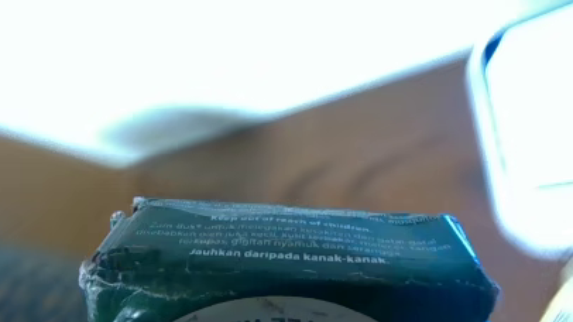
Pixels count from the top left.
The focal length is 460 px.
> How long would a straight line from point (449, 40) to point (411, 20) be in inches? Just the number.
1.5
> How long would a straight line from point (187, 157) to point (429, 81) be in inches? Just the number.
15.9
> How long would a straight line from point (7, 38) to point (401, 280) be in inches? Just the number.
20.9
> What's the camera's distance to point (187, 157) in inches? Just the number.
26.7
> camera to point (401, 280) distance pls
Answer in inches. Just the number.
2.6
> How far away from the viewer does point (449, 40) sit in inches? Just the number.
14.0
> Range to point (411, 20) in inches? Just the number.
13.3
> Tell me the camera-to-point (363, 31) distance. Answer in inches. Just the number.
14.2
